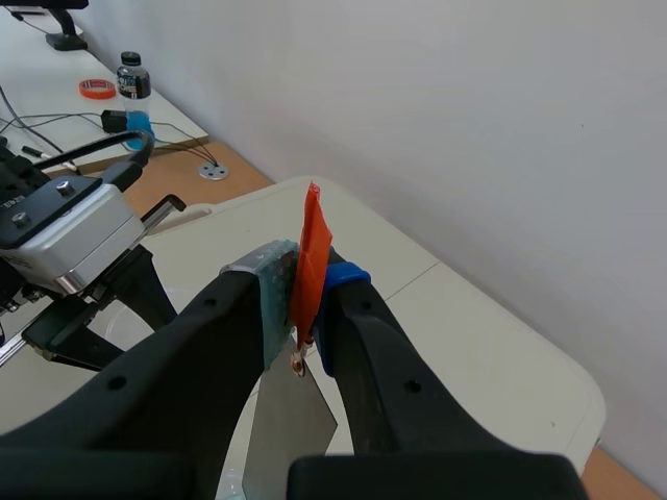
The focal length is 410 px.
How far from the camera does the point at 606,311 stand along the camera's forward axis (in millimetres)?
615

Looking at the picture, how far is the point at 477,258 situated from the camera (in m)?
0.74

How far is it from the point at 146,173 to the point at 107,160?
96 mm

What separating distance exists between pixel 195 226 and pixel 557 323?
59.7 cm

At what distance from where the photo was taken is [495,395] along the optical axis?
0.47 metres

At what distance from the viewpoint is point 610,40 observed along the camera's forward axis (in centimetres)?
48.8

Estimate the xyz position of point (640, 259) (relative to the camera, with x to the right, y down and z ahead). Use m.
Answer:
(0.417, 0.017, 0.557)

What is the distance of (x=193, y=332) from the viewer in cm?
7.8

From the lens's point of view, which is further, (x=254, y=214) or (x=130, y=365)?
(x=254, y=214)

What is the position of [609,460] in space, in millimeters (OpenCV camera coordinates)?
(470, 372, 701)

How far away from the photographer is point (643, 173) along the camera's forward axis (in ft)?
1.70

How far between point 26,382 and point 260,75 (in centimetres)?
78.1

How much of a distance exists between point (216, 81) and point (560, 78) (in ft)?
2.75

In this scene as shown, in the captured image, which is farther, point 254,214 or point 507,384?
point 254,214

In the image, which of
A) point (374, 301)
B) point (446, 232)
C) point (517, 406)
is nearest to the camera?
point (374, 301)

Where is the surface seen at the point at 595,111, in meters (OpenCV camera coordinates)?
(0.336, -0.178, 0.527)

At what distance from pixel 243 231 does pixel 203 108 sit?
732 millimetres

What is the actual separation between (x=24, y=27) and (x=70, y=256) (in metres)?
1.78

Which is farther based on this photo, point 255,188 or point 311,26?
point 255,188

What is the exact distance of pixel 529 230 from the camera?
0.65 meters

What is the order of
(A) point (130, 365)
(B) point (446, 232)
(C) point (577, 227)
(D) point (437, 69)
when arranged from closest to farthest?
(A) point (130, 365)
(C) point (577, 227)
(D) point (437, 69)
(B) point (446, 232)

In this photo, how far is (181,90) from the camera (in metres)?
1.20

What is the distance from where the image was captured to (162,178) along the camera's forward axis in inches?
38.44
